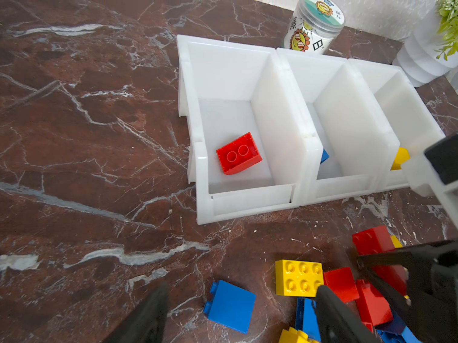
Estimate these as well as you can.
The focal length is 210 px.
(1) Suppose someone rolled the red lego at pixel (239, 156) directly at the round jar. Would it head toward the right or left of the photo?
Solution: right
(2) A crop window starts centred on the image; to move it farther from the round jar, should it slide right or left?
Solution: left
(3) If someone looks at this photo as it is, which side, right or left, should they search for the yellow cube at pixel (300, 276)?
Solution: right
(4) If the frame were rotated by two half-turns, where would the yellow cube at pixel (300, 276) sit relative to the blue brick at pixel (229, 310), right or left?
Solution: right
